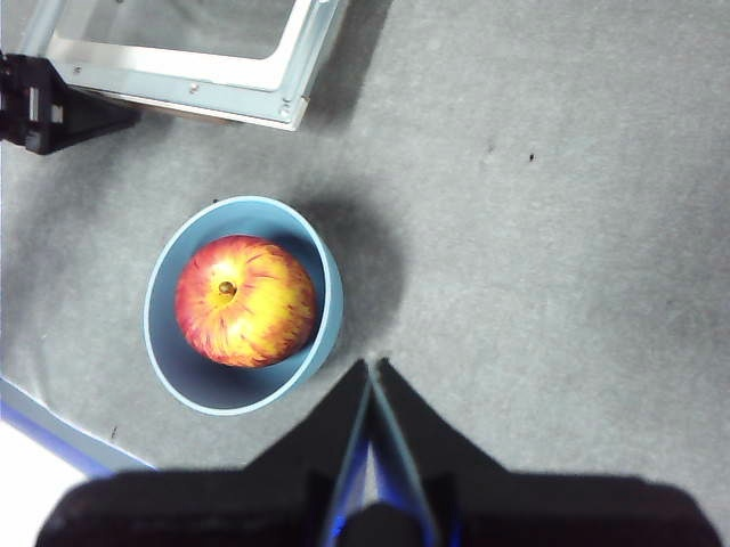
How far back from the lens is the blue bowl located at (160, 354)? Report lengths in cm. No need to be exact. Answer in a sentence. -> Seen from the camera, the blue bowl located at (160, 354) lies at a depth of 29 cm.
Point (568, 351) is how far from the camera? Report lengths in cm. No need to be exact. Answer in a sentence. -> The depth of point (568, 351) is 27 cm.
I need to know if point (42, 415) is closer than 80 cm to the camera. Reply YES or NO. -> YES
What's the range from the camera to point (229, 124)? Report lengths in cm. No need to be exact. Answer in a sentence. -> Judging by eye, point (229, 124) is 39 cm from the camera.
Along the viewing direction, how far away is point (504, 154)? Report lengths in cm. No need to be exact. Answer in a sentence. -> Point (504, 154) appears at a camera distance of 30 cm.
Depth reading at point (648, 153)? Report lengths in cm. No need to be exact. Answer in a sentence. -> The z-distance from the camera to point (648, 153) is 27 cm.
Checking: how far is point (317, 166) from my camera right now? Report lengths in cm. No need to be exact. Answer in a sentence. -> Seen from the camera, point (317, 166) lies at a depth of 35 cm.
Let me know the depth of point (656, 157). Report lengths in cm. No need to be exact. Answer in a sentence. -> The depth of point (656, 157) is 27 cm.
